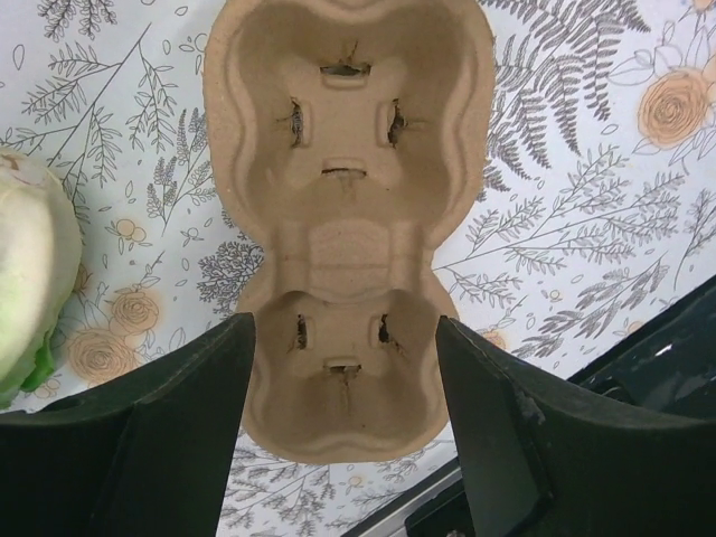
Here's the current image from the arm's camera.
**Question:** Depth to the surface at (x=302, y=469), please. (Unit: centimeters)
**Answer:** The surface at (x=302, y=469) sits about 31.7 centimeters away.

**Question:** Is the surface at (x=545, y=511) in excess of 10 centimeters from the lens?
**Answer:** no

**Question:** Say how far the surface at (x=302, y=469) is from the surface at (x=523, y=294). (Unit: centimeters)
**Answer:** 19.7 centimeters or so.

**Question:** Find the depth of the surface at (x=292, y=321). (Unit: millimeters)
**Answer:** It's 227 millimeters away.

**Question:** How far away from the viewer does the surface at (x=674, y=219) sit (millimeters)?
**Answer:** Around 264 millimeters.

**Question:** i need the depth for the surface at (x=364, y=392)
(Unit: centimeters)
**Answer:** Approximately 24.4 centimeters.

